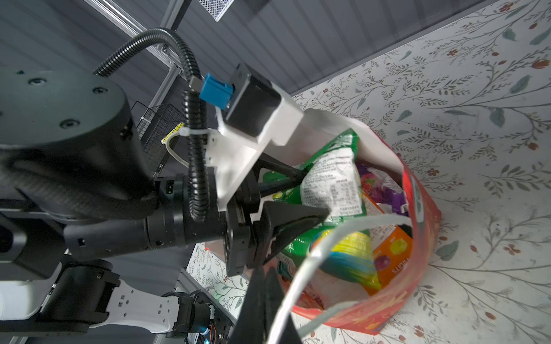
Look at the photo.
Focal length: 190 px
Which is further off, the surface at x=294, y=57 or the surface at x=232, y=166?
The surface at x=294, y=57 is further.
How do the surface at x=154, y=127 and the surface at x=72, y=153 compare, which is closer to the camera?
The surface at x=72, y=153.
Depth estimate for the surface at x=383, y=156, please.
Somewhere near 184 mm.
